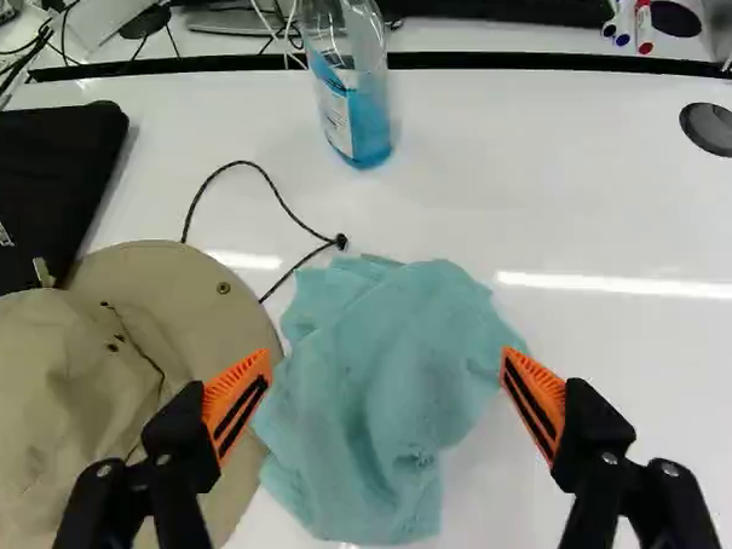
[request] How far is the spot at (324, 461) from me, looking through this camera?
[reply] 18.9cm
[request] How far apart are the spot at (274, 169) and the spot at (607, 90) in real space, point to point?
[reply] 44.0cm
[request] How far is the hat located at (225, 311) from me, looking through this camera? It may not be in the frame, in which case answer "None".
[reply] 28.1cm
[request] Where in the image do you see the tabletop, and how far from the camera (in cm)? It may not be in the frame, in which case answer "None".
[reply] (638, 172), 31.7cm
[request] How far does the towel located at (373, 388) lie from the point of view of this shot? It may not be in the frame, in which case answer "None".
[reply] 20.8cm
[request] Where in the image can you see the bottle? It may not be in the frame, in which case answer "None".
[reply] (359, 76)
